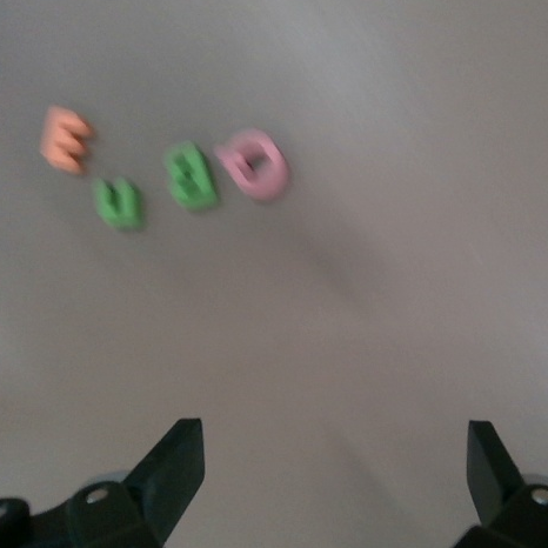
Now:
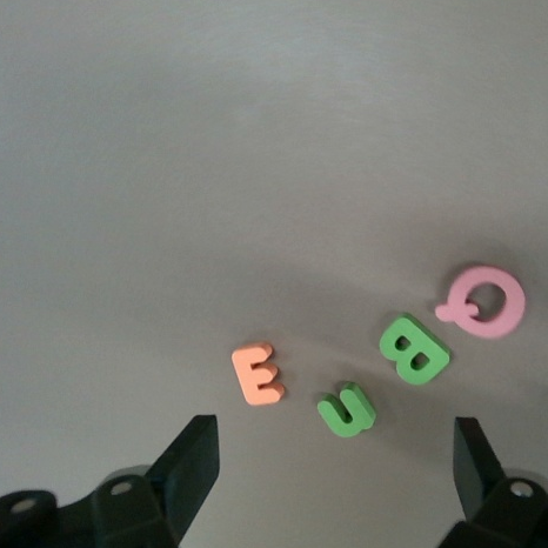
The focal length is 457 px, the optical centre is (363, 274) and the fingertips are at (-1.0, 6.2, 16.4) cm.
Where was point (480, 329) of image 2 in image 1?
[244, 185]
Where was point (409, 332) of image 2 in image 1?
[192, 157]
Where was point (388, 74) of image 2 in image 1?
out of view
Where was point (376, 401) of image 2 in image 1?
[146, 207]
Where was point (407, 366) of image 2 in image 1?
[179, 186]
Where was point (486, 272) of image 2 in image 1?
[260, 135]
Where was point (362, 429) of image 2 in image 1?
[124, 226]
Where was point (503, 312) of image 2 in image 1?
[266, 178]
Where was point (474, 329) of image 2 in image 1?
[240, 182]
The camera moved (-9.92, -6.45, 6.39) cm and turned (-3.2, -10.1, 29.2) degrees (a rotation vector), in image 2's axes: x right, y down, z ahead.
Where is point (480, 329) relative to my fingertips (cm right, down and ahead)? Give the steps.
Same point in image 1: (244, 185)
Lens distortion: small
Corrected for the turn = (244, 185) rotated by (3.2, 10.1, -29.2) degrees = (290, 211)
Disparity in x = 290 - 480 = -190 px
Pixels from centre = 290 - 363 = -73 px
Depth = (focal length * move right - pixels from centre * move ahead) / disparity = (457 * (-9.92) - (-73) * 6.39) / (-190) = (-4533.44 - (-466.47)) / (-190) = -4066.97 / (-190) = 21.4 cm
Right of the camera = (x - centre x) * depth / focal length = (480 - 363) * 21.4 / 457 = 5.5 cm
Down from the camera = (y - centre y) * depth / focal length = (329 - 274) * 21.4 / 457 = 2.6 cm
From the fingertips = (right, down, depth) - fingertips = (5.5, 2.6, 21.4) - (-1.0, 6.2, 16.4) = (6.5, -3.6, 5.0) cm
Between the fingers? no
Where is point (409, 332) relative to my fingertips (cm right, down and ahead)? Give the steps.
Same point in image 1: (192, 157)
Lens distortion: small
Corrected for the turn = (192, 157) rotated by (3.2, 10.1, -29.2) degrees = (236, 213)
Disparity in x = 236 - 409 = -173 px
Pixels from centre = 236 - 363 = -127 px
Depth = (focal length * move right - pixels from centre * move ahead) / disparity = (457 * (-9.92) - (-127) * 6.39) / (-173) = (-4533.44 - (-811.53)) / (-173) = -3721.91 / (-173) = 21.5 cm
Right of the camera = (x - centre x) * depth / focal length = (409 - 363) * 21.5 / 457 = 2.2 cm
Down from the camera = (y - centre y) * depth / focal length = (332 - 274) * 21.5 / 457 = 2.7 cm
From the fingertips = (right, down, depth) - fingertips = (2.2, 2.7, 21.5) - (-1.0, 6.2, 16.4) = (3.2, -3.5, 5.1) cm
Between the fingers? no
